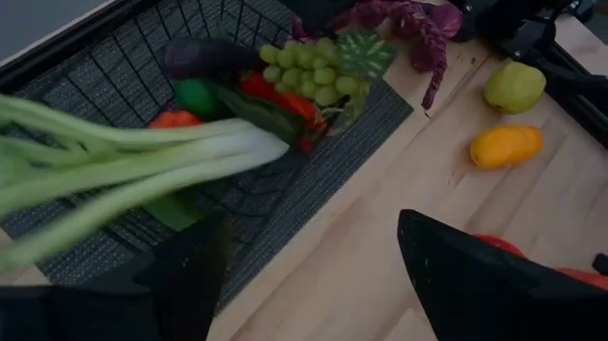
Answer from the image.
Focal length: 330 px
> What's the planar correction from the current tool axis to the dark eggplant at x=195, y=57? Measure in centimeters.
left: 9.9 centimeters; up: 5.1 centimeters
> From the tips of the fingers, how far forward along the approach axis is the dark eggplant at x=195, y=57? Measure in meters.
0.229 meters
